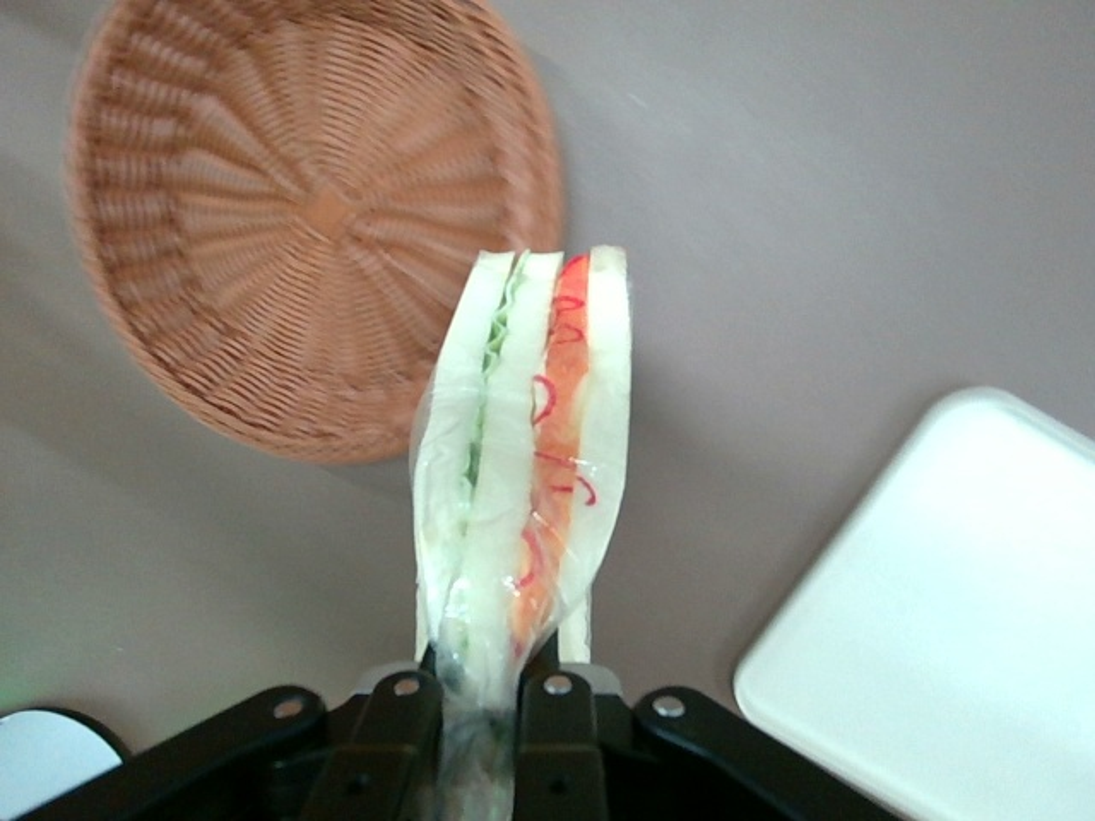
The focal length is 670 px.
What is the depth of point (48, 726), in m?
0.53
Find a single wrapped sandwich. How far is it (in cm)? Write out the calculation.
Location: (522, 464)
Opposite edges: (414, 527), (609, 537)
Apparent size = sqrt((609 - 414)^2 + (537 - 527)^2) = 195 px
True size: about 4.0 cm
Distance from the camera = focal length * true size / apparent size = 670 * 4.0 / 195 = 13.7 cm
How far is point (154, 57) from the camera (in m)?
0.38
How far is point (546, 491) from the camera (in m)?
0.14
